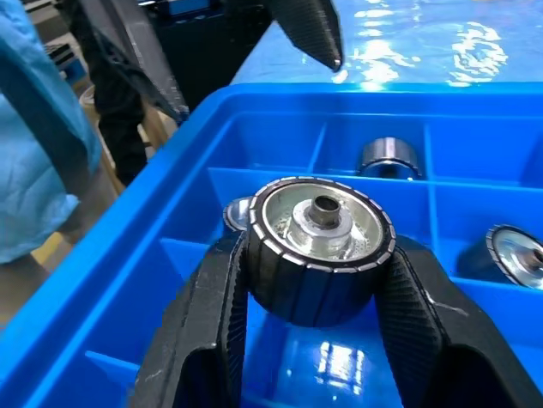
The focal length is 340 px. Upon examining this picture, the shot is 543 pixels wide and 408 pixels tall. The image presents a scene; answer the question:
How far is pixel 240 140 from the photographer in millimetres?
199

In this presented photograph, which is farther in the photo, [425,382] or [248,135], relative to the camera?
[248,135]

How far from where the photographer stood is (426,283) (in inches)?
2.71

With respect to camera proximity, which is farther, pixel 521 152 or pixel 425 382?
pixel 521 152

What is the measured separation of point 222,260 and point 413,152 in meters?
0.13

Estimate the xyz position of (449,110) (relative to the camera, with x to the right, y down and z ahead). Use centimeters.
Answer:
(8.7, -4.5, 16.3)

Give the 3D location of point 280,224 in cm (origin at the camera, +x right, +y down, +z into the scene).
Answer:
(0.2, 0.5, 8.4)

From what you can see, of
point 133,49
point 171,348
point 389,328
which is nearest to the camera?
point 171,348

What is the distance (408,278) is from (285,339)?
81mm

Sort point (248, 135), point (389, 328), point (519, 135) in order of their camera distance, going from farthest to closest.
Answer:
point (248, 135) → point (519, 135) → point (389, 328)

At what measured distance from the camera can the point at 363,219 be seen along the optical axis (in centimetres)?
8.8

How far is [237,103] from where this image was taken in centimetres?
18.9

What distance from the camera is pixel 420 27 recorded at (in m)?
0.39

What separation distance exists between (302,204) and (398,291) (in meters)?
0.03

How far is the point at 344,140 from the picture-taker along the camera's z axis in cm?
18.5

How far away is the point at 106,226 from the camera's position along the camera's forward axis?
4.85 inches

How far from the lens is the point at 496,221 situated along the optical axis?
14.3cm

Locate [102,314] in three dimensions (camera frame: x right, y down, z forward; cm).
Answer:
(-5.4, 3.6, 10.7)

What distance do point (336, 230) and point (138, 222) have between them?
0.08m

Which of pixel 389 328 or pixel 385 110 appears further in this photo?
pixel 385 110

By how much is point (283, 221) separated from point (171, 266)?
0.236ft

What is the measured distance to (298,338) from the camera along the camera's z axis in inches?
5.46

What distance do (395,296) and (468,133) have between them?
0.13 meters
